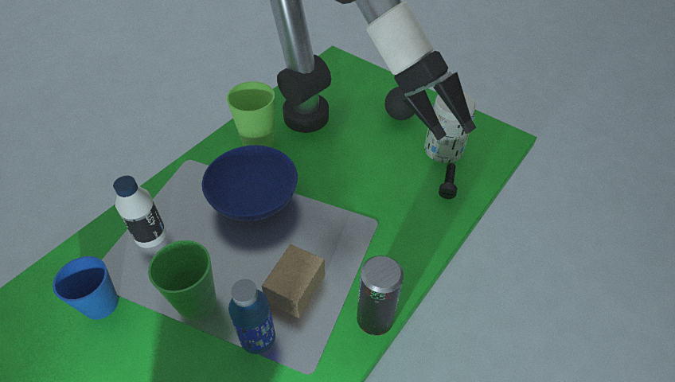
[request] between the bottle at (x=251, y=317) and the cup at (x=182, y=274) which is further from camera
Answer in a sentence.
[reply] Comparing the bottle at (x=251, y=317) with the cup at (x=182, y=274), the object at greater depth is the cup.
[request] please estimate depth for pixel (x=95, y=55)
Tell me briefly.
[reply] The picture puts pixel (x=95, y=55) at a depth of 2139 millimetres.
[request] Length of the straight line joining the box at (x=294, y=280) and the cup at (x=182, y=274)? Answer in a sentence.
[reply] The cup at (x=182, y=274) lies at a distance from the box at (x=294, y=280) of about 161 millimetres.
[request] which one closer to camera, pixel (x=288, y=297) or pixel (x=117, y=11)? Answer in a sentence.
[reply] Of pixel (x=288, y=297) and pixel (x=117, y=11), the one in front from the camera's view is pixel (x=288, y=297).
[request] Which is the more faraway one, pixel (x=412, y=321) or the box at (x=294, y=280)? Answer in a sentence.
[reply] Comparing the box at (x=294, y=280) and pixel (x=412, y=321), the more distant object is pixel (x=412, y=321).
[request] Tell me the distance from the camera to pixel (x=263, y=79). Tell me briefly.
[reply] The camera is separated from pixel (x=263, y=79) by 2033 millimetres.
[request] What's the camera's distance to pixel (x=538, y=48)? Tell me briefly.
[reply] In camera coordinates, pixel (x=538, y=48) has a depth of 2196 millimetres.
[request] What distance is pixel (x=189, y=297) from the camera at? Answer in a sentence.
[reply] In this image, the depth of pixel (x=189, y=297) is roughly 613 millimetres.
